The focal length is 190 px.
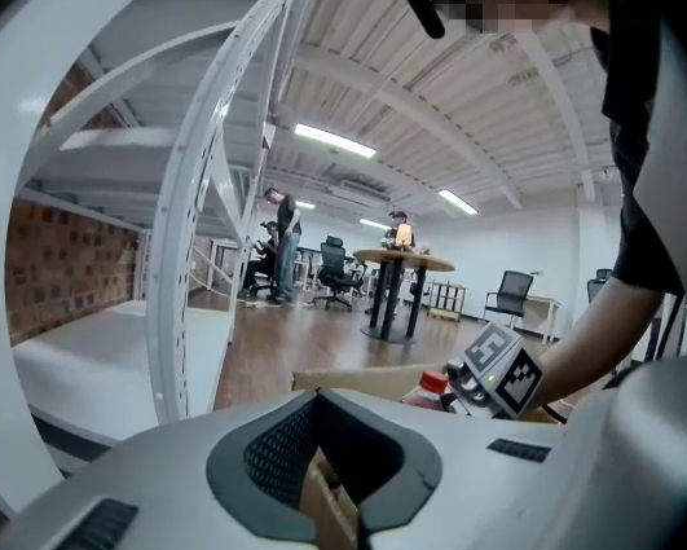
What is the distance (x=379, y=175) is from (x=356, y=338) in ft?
11.19

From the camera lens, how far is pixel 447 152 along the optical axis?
2.93 metres

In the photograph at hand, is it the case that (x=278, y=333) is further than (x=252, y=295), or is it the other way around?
(x=252, y=295)

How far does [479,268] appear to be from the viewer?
14.099ft

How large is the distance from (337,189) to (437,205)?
8.070ft

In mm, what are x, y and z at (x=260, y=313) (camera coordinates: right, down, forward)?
(-800, 376, 1761)

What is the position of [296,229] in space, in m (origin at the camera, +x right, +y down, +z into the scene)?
(-0.640, -0.637, 2.632)

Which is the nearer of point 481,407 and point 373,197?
point 481,407

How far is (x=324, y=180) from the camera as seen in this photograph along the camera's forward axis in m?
4.40

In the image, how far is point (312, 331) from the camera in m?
1.52

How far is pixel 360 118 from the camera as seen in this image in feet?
8.36

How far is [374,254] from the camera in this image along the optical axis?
1603 mm

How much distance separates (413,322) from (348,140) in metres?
2.37

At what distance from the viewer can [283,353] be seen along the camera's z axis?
3.274 ft

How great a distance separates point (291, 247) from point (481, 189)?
165.07 inches

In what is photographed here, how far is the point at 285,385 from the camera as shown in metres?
0.70

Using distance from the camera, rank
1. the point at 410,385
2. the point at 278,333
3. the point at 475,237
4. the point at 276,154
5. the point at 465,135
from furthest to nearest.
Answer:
the point at 475,237 > the point at 276,154 > the point at 465,135 > the point at 278,333 > the point at 410,385

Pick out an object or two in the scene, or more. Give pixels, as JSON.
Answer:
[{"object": "round table", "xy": [404, 264]}]
